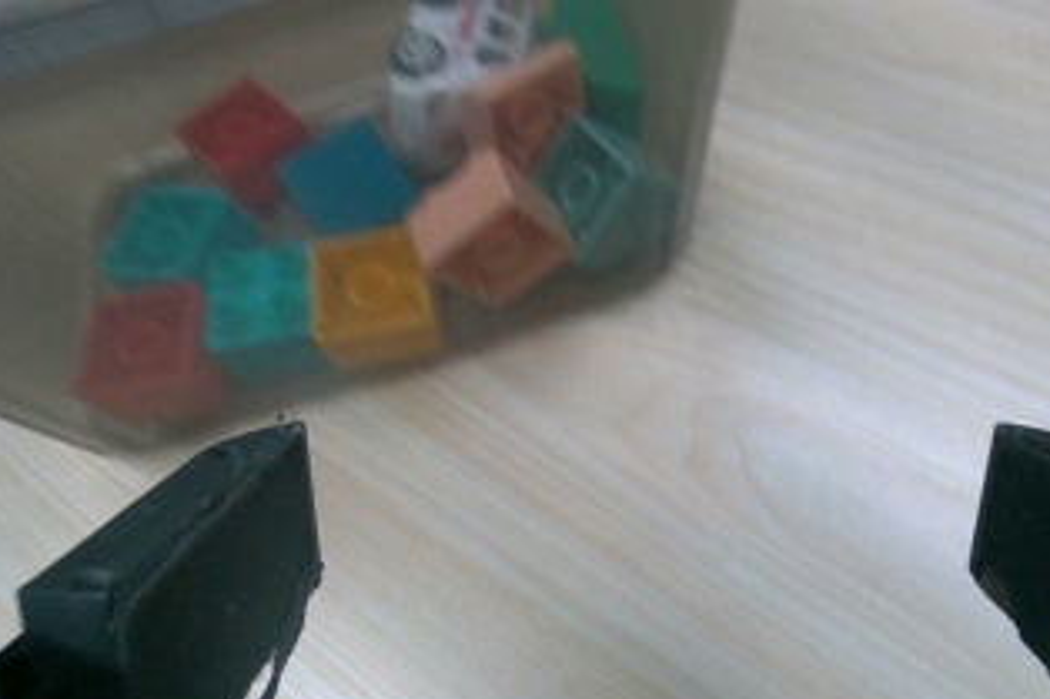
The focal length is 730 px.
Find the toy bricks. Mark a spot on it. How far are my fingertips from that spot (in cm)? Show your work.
Where the fingertips would meet: at (638, 443), depth ≈ 11.2 cm
Toy bricks: at (359, 292), depth ≈ 17.5 cm
Forward = object depth - fingertip depth = 17.5 - 11.2 = 6.3 cm
Right of the fingertips ≈ -6.2 cm
Down from the fingertips ≈ -3.3 cm
Total distance = √(forward² + right² + down²) = √(6.3² + (-6.2)² + (-3.3)²) = 9.4 cm
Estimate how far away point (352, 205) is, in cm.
14.7
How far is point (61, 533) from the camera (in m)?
0.206
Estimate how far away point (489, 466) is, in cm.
20.2
